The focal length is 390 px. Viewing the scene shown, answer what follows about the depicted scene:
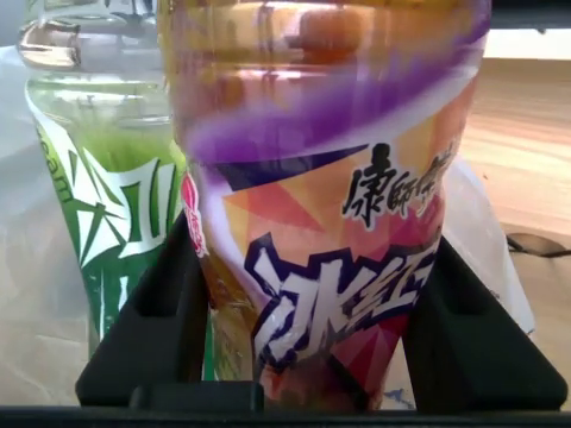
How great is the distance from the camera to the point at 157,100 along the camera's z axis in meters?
0.11

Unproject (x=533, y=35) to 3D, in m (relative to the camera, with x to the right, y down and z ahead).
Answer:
(0.167, -0.121, 0.269)

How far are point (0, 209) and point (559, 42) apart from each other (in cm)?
36.8

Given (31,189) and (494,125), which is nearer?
(31,189)

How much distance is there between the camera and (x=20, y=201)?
22.8 centimetres

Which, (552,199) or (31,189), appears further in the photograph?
(552,199)

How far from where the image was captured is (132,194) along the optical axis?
12.5 cm

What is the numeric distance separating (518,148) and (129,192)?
1.296 ft

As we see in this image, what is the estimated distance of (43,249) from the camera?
244mm

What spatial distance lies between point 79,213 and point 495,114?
0.40 meters

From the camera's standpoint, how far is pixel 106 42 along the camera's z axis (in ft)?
0.35

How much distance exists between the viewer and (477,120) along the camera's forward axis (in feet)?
1.32

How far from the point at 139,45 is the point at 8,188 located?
0.539 ft

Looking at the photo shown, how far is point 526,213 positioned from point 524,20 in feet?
0.69

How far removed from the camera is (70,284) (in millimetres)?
248

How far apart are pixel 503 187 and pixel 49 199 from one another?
414mm

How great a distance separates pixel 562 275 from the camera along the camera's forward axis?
0.33m

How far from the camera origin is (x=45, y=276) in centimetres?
24.2

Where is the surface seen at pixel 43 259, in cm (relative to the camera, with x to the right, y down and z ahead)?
(-15.6, 3.0, 24.3)

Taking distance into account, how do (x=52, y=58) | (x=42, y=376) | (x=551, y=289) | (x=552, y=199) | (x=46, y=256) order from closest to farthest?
(x=52, y=58) < (x=42, y=376) < (x=46, y=256) < (x=551, y=289) < (x=552, y=199)

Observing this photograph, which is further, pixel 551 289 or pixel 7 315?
pixel 551 289

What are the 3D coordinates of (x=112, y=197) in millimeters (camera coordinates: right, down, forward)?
(-57, -5, 125)

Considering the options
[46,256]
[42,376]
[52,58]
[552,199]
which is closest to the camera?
[52,58]
